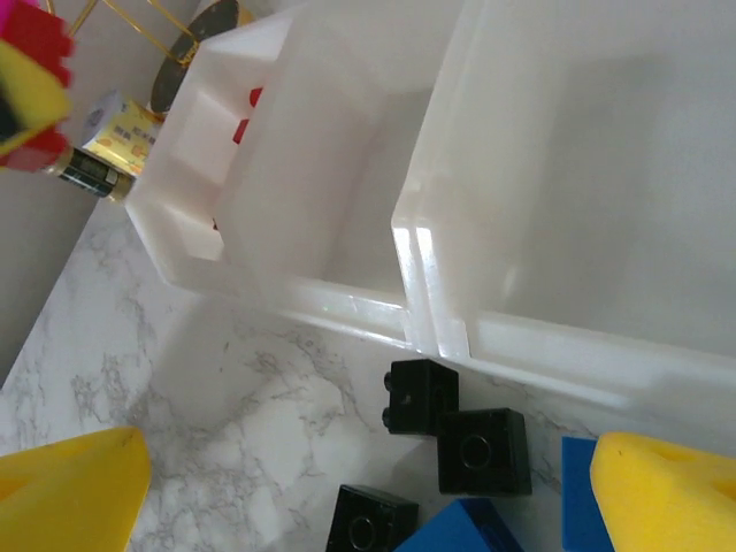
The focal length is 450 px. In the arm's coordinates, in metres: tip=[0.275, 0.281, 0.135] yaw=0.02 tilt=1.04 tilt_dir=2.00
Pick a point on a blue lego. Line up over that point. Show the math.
Blue lego: at (472, 533)
Where the gripper would land: (524, 480)
Error right in the picture ≈ -0.018 m
Error up in the picture ≈ -0.017 m
Picture right, in the arm's axes = (cos(yaw), sin(yaw)) = (cos(0.02), sin(0.02)) = (1.000, 0.020)
Picture up, in the arm's axes = (-sin(yaw), cos(yaw)) = (-0.020, 1.000)
Move = error right · picture right + error up · picture up = -0.018 · (1.000, 0.020) + (-0.017) · (-0.020, 1.000) = (-0.018, -0.017) m
Target = tip + move = (0.275, 0.281) + (-0.018, -0.017) = (0.257, 0.264) m
Distance to move = √((-0.018)² + (-0.017)²) = 0.025 m
Lined up to begin with (within 0.02 m)? 0.025 ≥ 0.02, so no
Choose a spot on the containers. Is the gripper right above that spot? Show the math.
Containers: at (415, 311)
Where the gripper would land: (524, 480)
Error right in the picture ≈ -0.025 m
Error up in the picture ≈ 0.063 m
Picture right, in the arm's axes = (cos(yaw), sin(yaw)) = (cos(0.02), sin(0.02)) = (1.000, 0.020)
Picture up, in the arm's axes = (-sin(yaw), cos(yaw)) = (-0.020, 1.000)
Move = error right · picture right + error up · picture up = -0.025 · (1.000, 0.020) + 0.063 · (-0.020, 1.000) = (-0.026, 0.062) m
Target = tip + move = (0.275, 0.281) + (-0.026, 0.062) = (0.249, 0.343) m
Distance to move = √((-0.026)² + 0.062²) = 0.067 m
Lined up (within 0.02 m)? 0.067 ≥ 0.02, so no
